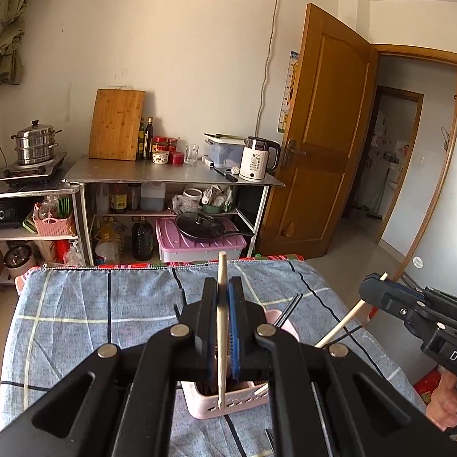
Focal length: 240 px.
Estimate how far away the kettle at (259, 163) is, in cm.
130.6
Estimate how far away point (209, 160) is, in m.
1.48
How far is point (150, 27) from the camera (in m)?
1.01
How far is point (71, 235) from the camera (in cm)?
102.7
